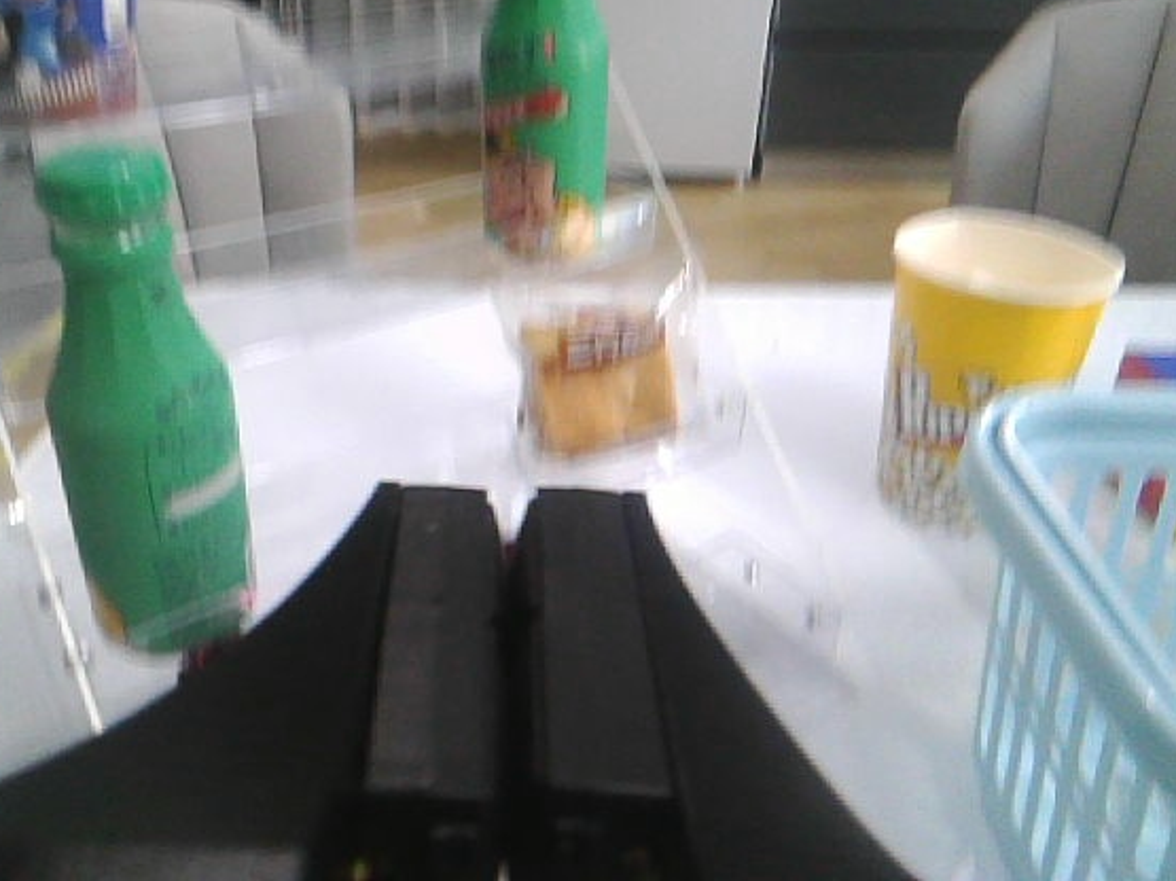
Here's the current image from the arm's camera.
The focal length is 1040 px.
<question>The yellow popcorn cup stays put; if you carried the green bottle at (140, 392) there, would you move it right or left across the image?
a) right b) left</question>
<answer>a</answer>
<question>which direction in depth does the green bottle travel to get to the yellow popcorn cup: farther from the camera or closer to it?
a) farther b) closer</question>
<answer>a</answer>
